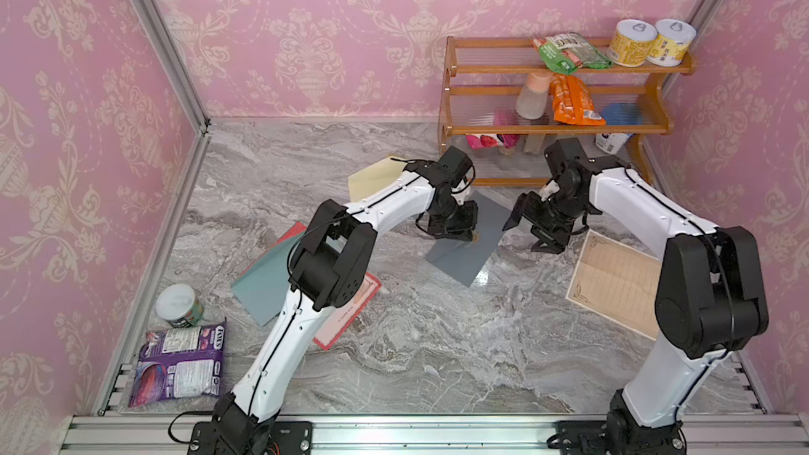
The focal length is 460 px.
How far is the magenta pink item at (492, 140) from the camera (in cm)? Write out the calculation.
Physical size ~ 11.6 cm
Opposite edges: (467, 140), (517, 140)
Size in the image = 517 - 467 = 50 px
Distance = focal length * physical size / size in the image = 460 * 11.6 / 50 = 106.7 cm
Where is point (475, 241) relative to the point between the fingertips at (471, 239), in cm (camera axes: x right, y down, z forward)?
1.0, 0.6, 0.4
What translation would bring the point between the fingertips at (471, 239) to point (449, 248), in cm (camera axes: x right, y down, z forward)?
-5.0, 1.8, -1.1
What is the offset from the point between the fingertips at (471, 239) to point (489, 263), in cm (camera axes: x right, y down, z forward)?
3.4, 4.6, -2.9
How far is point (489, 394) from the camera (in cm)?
80.7
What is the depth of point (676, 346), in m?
0.513
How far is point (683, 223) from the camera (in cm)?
53.3
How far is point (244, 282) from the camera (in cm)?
94.2
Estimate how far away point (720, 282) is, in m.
0.541
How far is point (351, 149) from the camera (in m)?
1.170
